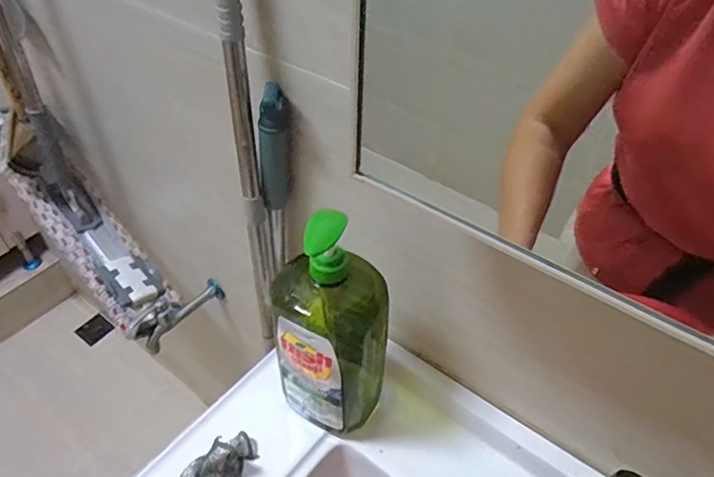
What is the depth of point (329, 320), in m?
0.52
